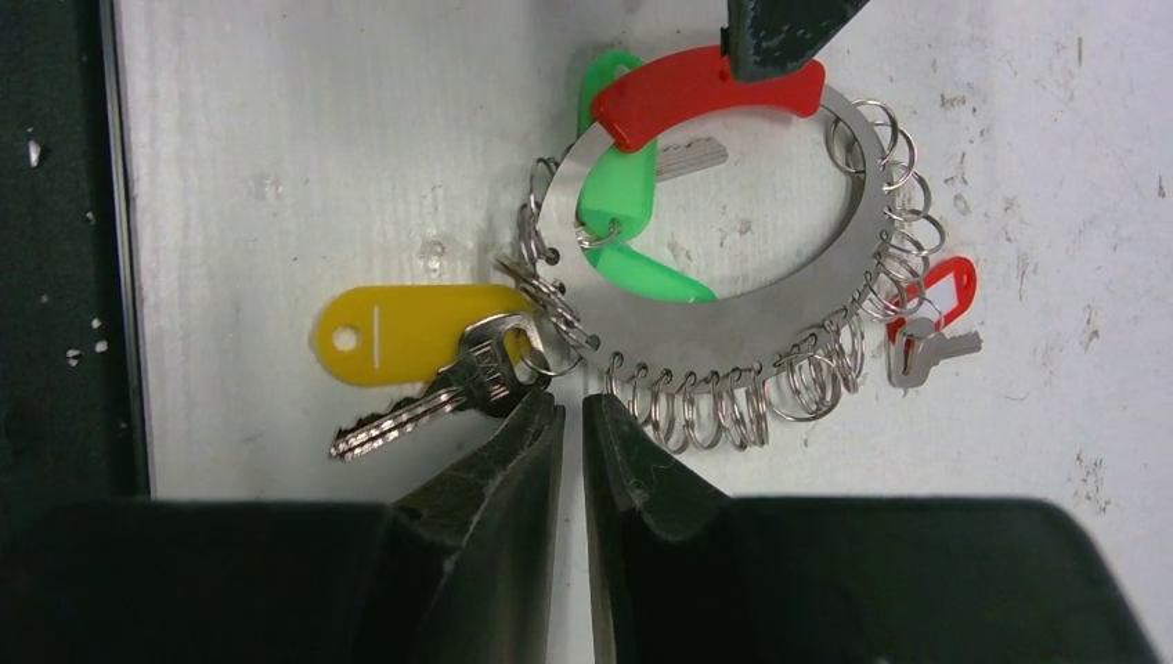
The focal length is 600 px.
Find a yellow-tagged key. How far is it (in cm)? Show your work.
Position in the image: (389, 331)
Edge pixels: (421, 285), (424, 380)
Size in the image = √((424 − 421)² + (380 − 285)²) = 95 px
Actual size ≈ 2.2 cm
Distance from the camera = focal length × actual size / size in the image = 600 × 2.2 / 95 = 13.9 cm
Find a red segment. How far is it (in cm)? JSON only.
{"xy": [682, 86], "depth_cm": 15.5}
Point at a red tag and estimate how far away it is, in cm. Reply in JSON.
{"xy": [950, 282], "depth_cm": 21.8}
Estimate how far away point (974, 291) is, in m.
0.225
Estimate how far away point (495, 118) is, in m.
0.147
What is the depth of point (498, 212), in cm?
14.8
